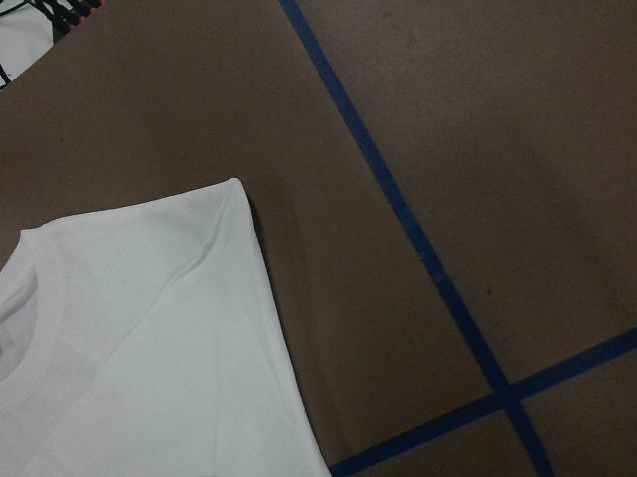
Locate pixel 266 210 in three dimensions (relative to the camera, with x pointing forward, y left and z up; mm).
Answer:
(324, 38, 19)

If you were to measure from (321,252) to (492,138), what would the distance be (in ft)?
0.423

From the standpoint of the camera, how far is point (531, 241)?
10.68 inches

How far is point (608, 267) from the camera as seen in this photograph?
0.258m

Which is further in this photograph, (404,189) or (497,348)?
(404,189)

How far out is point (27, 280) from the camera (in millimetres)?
382

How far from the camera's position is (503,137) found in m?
0.280

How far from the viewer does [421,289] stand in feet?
0.945

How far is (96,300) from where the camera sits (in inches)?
14.16

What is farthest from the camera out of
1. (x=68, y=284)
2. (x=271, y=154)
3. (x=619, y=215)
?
(x=68, y=284)

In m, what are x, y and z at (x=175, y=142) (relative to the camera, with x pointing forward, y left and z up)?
(0.350, 0.110, 0.072)

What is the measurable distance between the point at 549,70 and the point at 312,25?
159 millimetres

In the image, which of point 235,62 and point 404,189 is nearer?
point 404,189

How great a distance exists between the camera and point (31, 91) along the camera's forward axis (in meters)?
0.398

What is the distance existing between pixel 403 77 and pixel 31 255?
1.076 ft

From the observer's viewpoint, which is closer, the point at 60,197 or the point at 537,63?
the point at 537,63

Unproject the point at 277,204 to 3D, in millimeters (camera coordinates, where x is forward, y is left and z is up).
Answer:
(321, 30, 23)

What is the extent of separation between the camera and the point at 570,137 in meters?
0.269

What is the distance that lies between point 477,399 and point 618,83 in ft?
0.661

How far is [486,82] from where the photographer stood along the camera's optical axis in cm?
28.5

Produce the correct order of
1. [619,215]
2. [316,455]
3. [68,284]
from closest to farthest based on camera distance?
[619,215] < [316,455] < [68,284]

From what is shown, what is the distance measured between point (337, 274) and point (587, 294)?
0.147 meters

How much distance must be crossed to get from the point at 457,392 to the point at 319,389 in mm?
87
